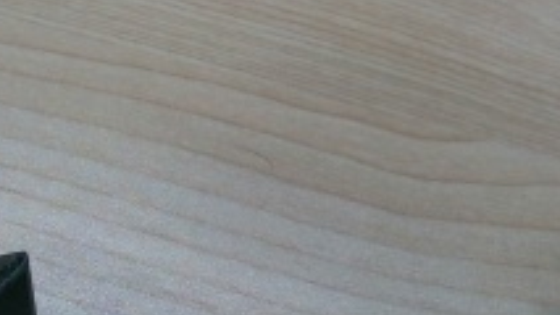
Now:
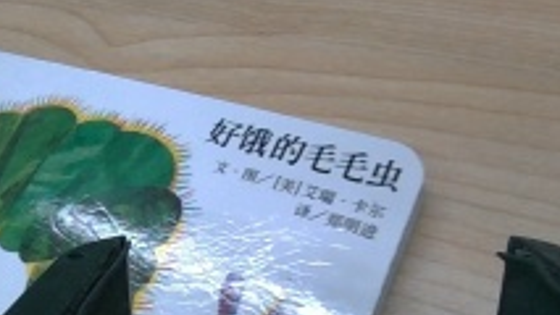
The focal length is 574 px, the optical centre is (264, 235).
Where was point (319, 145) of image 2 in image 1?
out of view
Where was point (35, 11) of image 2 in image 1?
out of view
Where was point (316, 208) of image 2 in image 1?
out of view
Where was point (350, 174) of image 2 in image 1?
out of view
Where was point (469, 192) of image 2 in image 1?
out of view
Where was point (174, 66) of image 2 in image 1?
out of view
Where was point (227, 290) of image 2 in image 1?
out of view
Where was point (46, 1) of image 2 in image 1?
out of view
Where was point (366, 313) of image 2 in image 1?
out of view
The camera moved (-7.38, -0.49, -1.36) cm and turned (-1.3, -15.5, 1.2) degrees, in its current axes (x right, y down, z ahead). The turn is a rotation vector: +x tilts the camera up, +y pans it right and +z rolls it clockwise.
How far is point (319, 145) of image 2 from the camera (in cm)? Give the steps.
Same point in image 1: out of view, so can't triangulate
Depth ≈ 14.1 cm
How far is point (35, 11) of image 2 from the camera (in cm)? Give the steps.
Same point in image 1: out of view, so can't triangulate
Depth ≈ 21.6 cm
